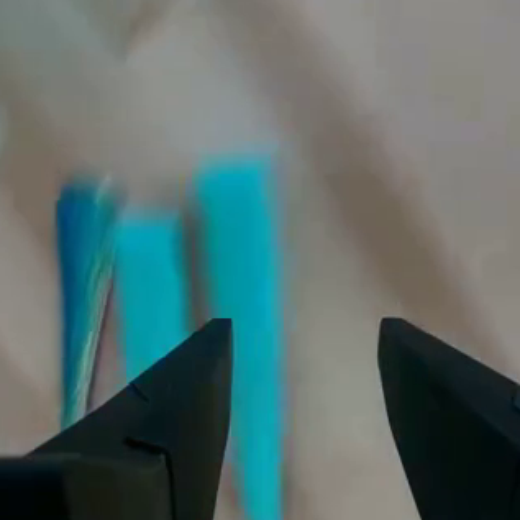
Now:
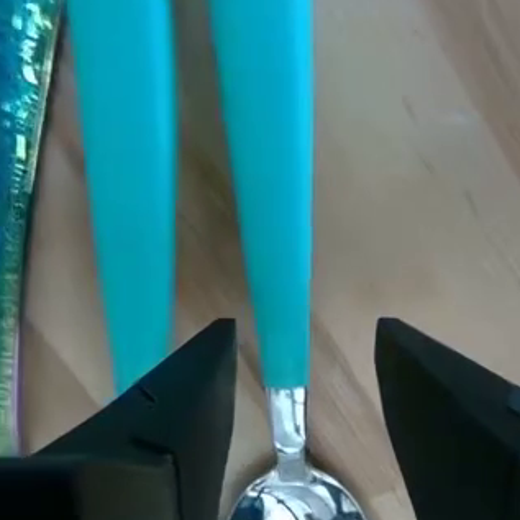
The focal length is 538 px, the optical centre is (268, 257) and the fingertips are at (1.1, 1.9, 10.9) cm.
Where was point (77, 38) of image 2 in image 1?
[121, 293]
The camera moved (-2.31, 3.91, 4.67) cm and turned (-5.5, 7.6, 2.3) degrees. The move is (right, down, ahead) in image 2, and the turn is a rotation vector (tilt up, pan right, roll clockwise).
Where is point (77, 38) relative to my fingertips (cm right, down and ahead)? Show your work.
Match in image 1: (121, 293)
Lens distortion: small
With the camera's turn undone = (121, 293) rotated by (5.5, -7.6, -2.3) degrees = (42, 249)
Shift in y = 249 − 38 = 211 px
Pixels from centre = 249 − 257 = -8 px
Depth = (focal length × move down − pixels from centre × move ahead) / shift = (538 × 3.91 − (-8) × 4.67) / 211 = (2103.58 − (-37.36)) / 211 = 2140.94 / 211 = 10.1 cm
Right of the camera = (x − centre x) × depth / focal length = (77 − 268) × 10.1 / 538 = -3.6 cm
Down from the camera = (y − centre y) × depth / focal length = (38 − 257) × 10.1 / 538 = -4.1 cm
Offset = (right, down, depth) − fingertips = (-3.6, -4.1, 10.1) − (1.1, 1.9, 10.9) = (-4.7, -6.0, -0.8) cm
Between the fingers? no
